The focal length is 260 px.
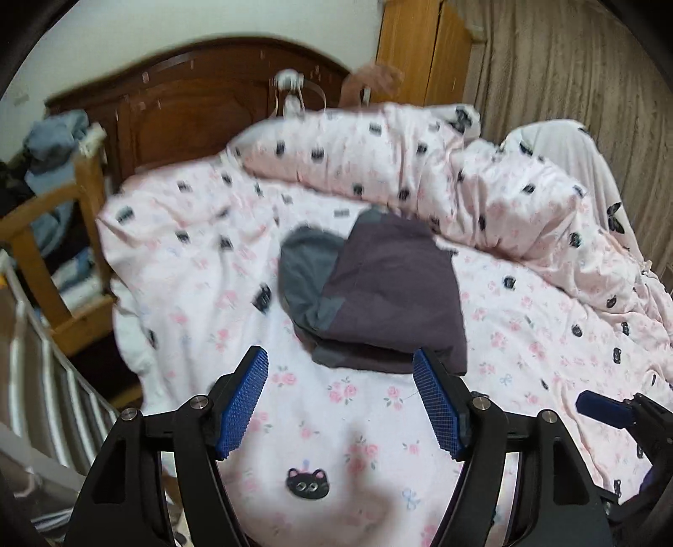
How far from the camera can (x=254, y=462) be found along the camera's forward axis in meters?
0.15

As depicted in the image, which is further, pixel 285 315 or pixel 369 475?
pixel 285 315

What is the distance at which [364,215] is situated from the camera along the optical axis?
305 millimetres

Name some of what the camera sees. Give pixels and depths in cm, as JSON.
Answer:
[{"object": "cat-print bedsheet", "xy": [202, 295], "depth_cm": 24.8}, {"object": "bunched duvet", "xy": [421, 168], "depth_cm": 48.2}, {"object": "purple-and-grey garment", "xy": [379, 290], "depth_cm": 25.0}]

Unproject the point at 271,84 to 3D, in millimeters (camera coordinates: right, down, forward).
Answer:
(-314, -947, 925)

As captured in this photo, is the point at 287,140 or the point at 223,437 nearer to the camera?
the point at 223,437

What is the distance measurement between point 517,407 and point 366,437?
16.9 cm

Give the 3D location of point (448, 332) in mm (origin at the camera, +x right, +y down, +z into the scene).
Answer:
(107, 47, 233)

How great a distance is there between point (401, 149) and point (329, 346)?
0.47 metres

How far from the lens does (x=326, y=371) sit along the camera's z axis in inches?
8.81

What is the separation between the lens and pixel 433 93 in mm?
1227

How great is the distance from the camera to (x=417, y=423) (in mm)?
188

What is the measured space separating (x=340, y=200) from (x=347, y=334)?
40.7 cm

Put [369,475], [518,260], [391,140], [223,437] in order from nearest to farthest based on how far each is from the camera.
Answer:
1. [223,437]
2. [369,475]
3. [518,260]
4. [391,140]

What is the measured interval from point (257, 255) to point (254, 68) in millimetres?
1104

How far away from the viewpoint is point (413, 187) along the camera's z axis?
0.50 meters

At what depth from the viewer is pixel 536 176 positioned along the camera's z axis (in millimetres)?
376

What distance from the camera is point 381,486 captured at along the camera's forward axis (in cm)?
14.4
